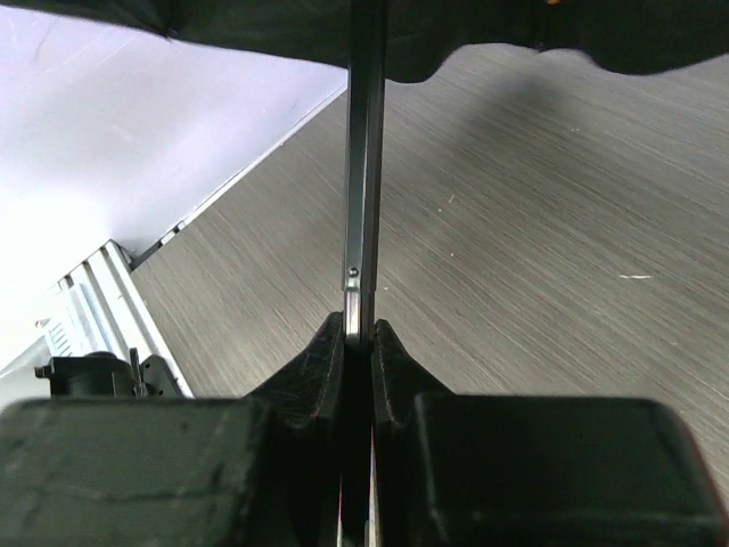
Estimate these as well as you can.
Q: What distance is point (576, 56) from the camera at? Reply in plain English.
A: The depth is 50.6cm.
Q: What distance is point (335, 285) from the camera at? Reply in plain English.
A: The depth is 46.1cm.
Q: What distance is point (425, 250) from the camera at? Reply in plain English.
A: The depth is 44.9cm.
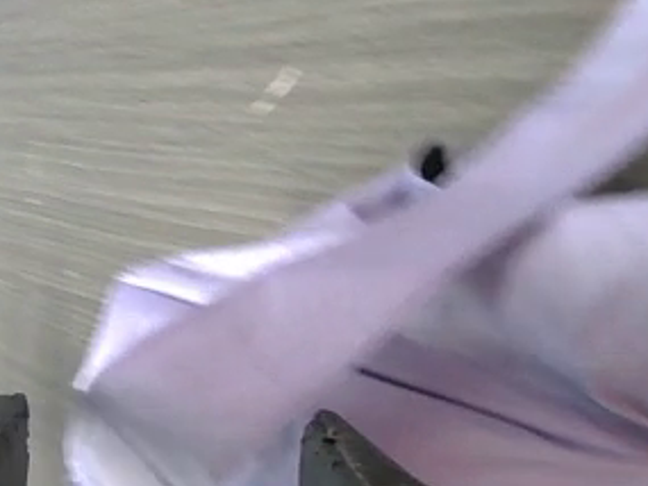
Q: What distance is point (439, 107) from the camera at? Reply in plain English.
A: The depth is 26.3cm.
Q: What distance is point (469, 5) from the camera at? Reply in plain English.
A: The depth is 25.8cm.
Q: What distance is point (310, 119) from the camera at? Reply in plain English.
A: The depth is 30.2cm.
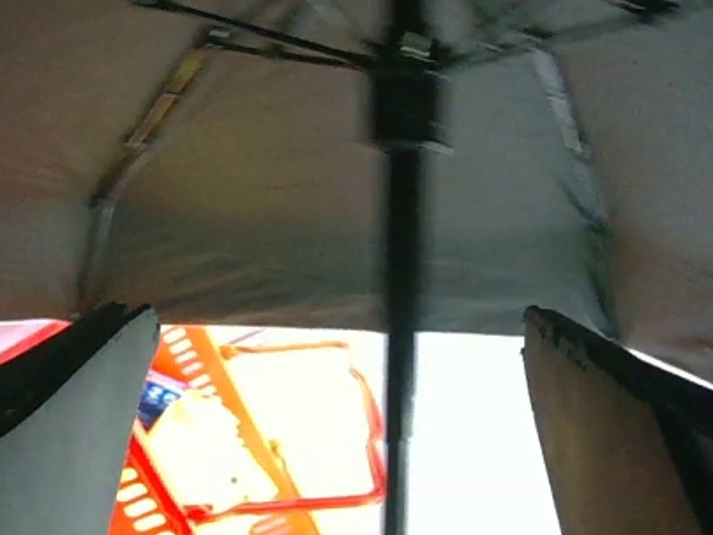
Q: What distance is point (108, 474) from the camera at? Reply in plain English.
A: The depth is 12.8cm.
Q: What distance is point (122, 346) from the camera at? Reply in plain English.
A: The depth is 13.6cm.
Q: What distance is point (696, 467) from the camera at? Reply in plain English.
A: The depth is 7.8cm.
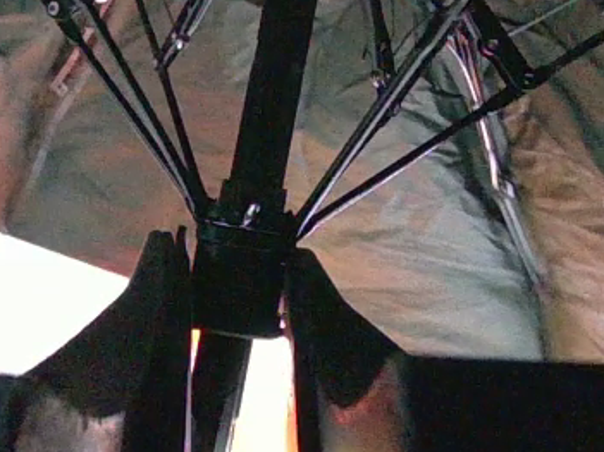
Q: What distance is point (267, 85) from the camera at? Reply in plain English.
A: The depth is 14.9cm.
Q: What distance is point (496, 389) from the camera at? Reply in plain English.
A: The depth is 3.5cm.
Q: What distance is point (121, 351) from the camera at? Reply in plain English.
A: The depth is 8.8cm.
